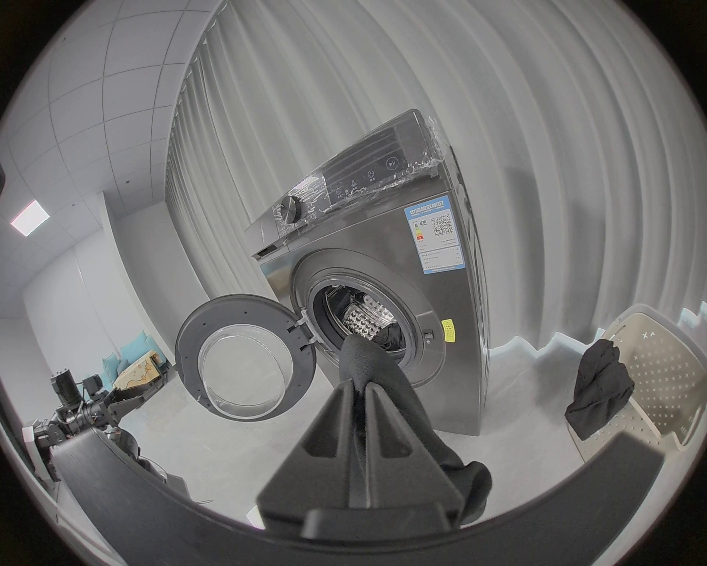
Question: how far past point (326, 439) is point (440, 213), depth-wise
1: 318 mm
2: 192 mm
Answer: 2

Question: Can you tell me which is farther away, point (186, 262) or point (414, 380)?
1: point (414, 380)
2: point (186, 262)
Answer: 2

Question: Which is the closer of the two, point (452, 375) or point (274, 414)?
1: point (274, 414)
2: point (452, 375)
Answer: 2

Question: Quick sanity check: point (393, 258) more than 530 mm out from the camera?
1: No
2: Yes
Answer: 1

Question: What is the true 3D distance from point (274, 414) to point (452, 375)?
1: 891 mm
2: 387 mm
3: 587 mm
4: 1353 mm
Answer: 3

